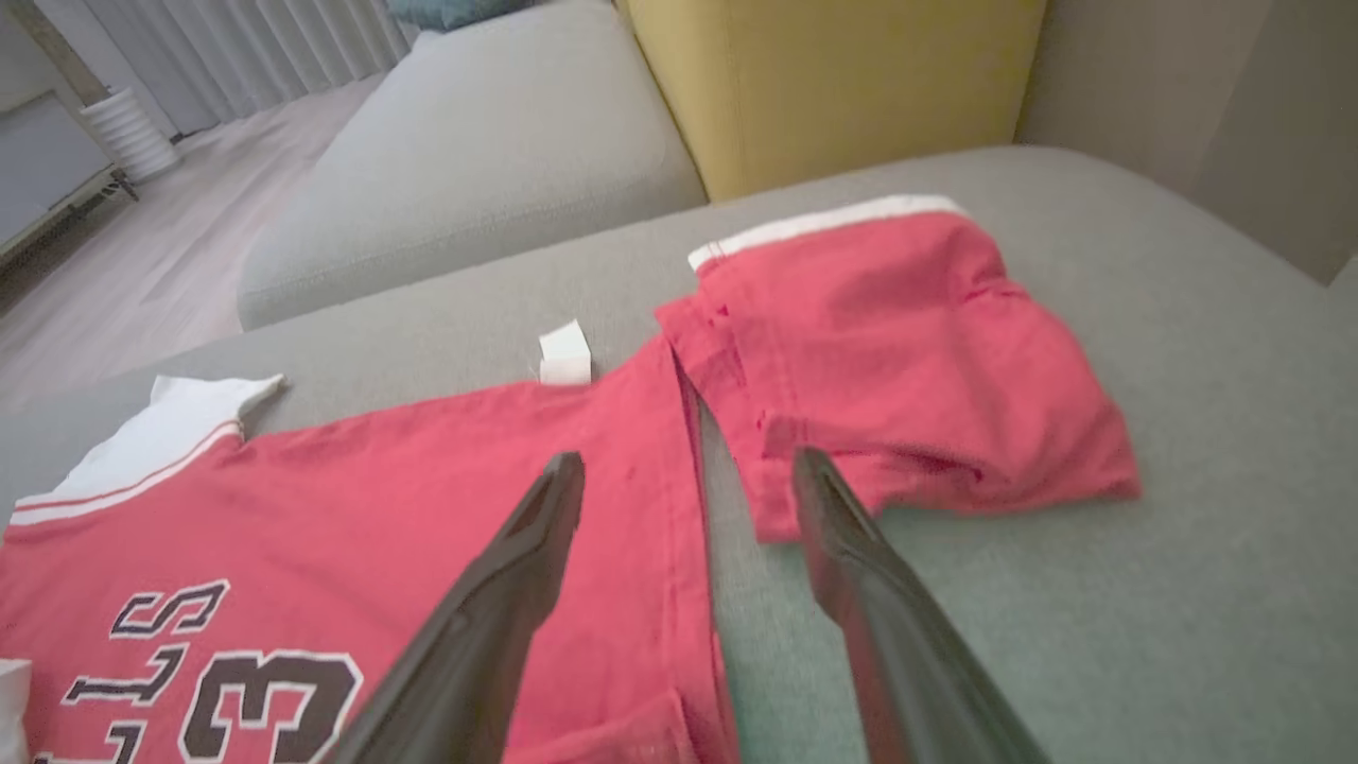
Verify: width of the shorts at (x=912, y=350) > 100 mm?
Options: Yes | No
Yes
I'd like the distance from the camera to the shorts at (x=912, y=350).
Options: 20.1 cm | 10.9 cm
20.1 cm
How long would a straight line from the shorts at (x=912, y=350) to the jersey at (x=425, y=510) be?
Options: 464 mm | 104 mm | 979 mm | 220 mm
220 mm
